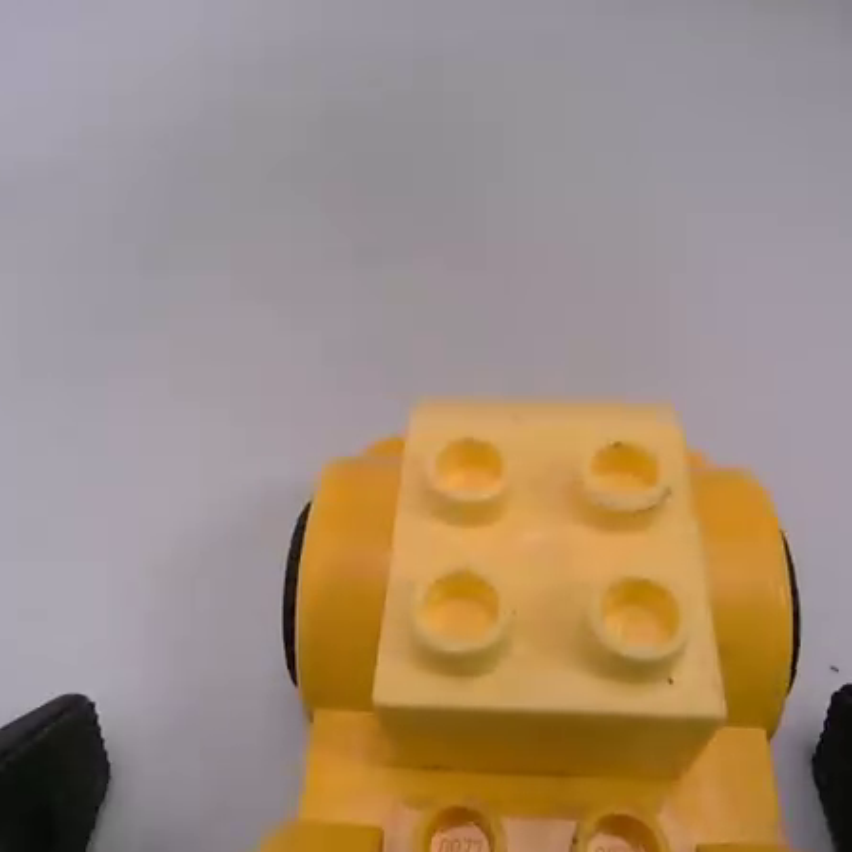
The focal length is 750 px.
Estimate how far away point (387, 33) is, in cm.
24.8
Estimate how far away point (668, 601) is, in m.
0.074
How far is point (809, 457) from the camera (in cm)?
13.5
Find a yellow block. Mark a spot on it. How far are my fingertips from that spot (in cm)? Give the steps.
Where the fingertips would meet: pixel (463, 733), depth ≈ 9.5 cm
Yellow block: pixel (550, 647), depth ≈ 7.3 cm
Ahead = object depth - fingertip depth = 7.3 - 9.5 = -2.2 cm
Right of the fingertips ≈ 0.8 cm
Down from the fingertips ≈ -1.6 cm
Total distance = √(ahead² + right² + down²) = √((-2.2)² + 0.8² + (-1.6)²) = 2.8 cm
